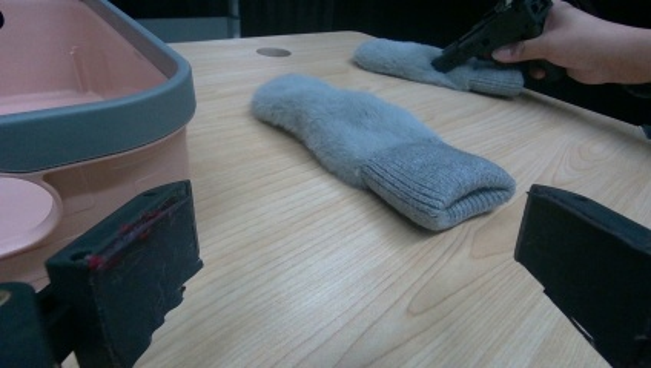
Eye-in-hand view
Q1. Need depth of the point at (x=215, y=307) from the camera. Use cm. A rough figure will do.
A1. 14 centimetres

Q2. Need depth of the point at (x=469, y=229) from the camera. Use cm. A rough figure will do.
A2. 21 centimetres

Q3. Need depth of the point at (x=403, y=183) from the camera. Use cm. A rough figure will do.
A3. 19 centimetres

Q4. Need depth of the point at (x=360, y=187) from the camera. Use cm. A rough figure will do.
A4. 23 centimetres

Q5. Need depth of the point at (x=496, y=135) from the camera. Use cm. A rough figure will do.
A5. 33 centimetres

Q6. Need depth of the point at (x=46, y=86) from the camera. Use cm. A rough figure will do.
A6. 28 centimetres

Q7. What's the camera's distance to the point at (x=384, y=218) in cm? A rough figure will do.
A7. 21 centimetres

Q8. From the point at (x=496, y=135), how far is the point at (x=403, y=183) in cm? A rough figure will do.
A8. 19 centimetres

